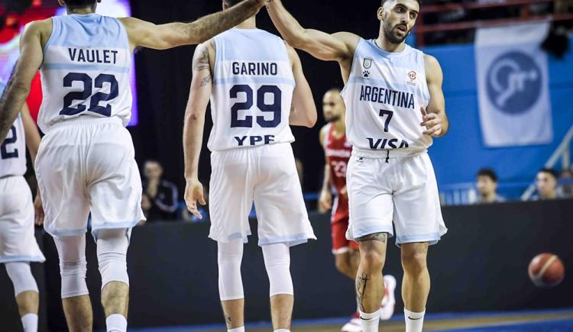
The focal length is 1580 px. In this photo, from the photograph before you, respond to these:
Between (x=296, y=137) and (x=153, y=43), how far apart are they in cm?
1361

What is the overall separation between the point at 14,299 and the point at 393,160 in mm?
6848

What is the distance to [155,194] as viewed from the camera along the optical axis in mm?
18878

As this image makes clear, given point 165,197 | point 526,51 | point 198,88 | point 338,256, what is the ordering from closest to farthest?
point 198,88 → point 338,256 → point 165,197 → point 526,51

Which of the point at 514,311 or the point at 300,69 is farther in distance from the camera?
the point at 514,311

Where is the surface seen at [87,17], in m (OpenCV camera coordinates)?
(-1.08, -0.81, 8.58)

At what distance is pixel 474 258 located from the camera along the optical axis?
16735mm

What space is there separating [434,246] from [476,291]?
0.66m

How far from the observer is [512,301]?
16.7 metres

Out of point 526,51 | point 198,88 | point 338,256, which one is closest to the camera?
point 198,88

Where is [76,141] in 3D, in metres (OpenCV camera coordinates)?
(-1.10, -0.13, 8.29)

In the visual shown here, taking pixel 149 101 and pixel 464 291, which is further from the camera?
pixel 149 101

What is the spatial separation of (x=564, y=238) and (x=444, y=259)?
4.25ft

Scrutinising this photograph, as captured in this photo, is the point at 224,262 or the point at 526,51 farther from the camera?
the point at 526,51

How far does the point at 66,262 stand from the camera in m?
8.91

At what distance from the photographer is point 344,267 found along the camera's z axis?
47.3 feet

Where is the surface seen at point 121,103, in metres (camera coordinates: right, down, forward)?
(-0.90, -0.34, 8.57)

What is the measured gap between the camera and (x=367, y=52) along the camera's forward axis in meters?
10.1

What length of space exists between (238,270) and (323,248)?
23.8 feet

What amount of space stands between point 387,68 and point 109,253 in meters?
2.60

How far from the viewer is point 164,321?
16897mm

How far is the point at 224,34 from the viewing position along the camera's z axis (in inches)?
383

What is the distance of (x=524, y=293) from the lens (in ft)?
54.9
